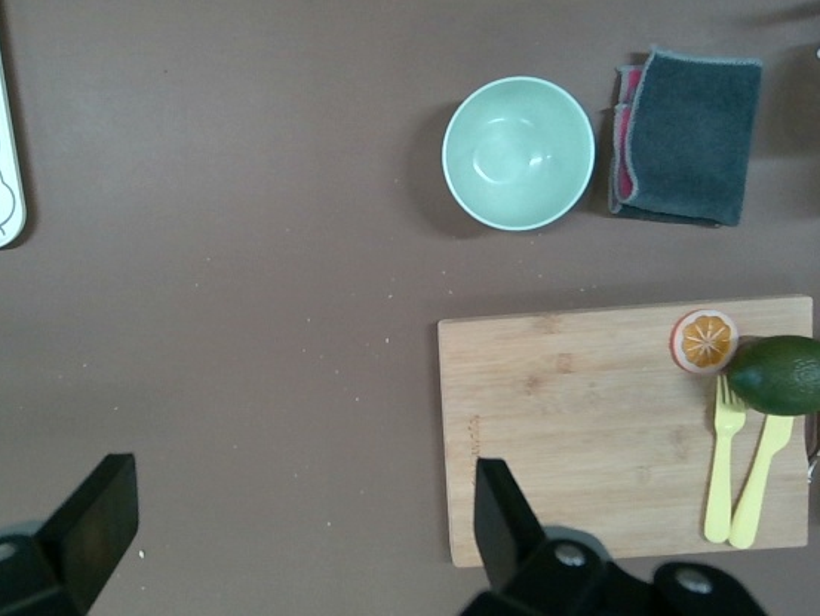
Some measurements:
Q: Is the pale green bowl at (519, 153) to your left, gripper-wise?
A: no
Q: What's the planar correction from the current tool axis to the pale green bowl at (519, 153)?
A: right 0.160 m, up 0.114 m
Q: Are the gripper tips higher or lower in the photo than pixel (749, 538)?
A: higher
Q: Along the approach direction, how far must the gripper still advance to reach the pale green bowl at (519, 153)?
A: 0.343 m
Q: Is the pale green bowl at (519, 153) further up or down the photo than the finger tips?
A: up
